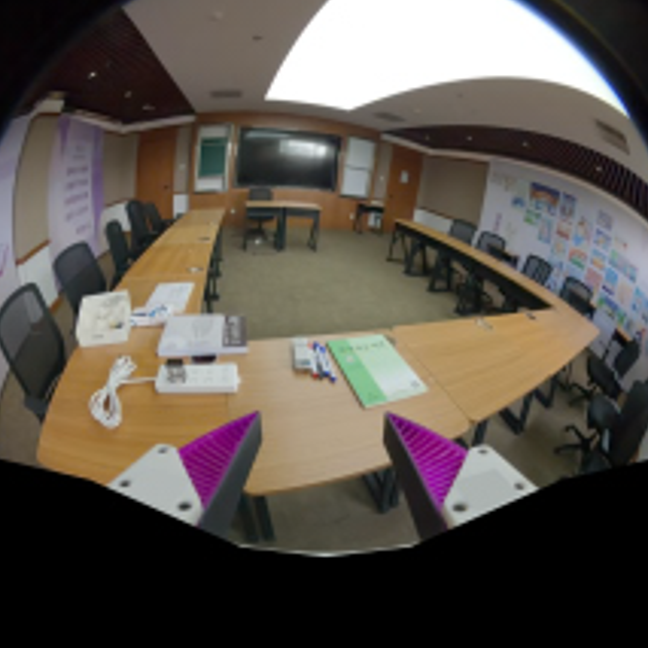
The z-distance from the camera to the wooden table seen at x=442, y=366 is 0.82 m.
The depth of the green carpet seen at x=305, y=281 exceeds that of the green folder seen at x=375, y=366 by 2.42 m.
In the real scene, the green carpet seen at x=305, y=281 and the green folder seen at x=375, y=366 are separated by 2.53 m, point to point.
From the viewpoint of this photo, the dark screen seen at x=284, y=159 is 4.81 m away.
The white box seen at x=202, y=372 lies at roughly 0.63 m from the camera.
The z-distance from the camera to the point at x=324, y=174 is 5.28 m.
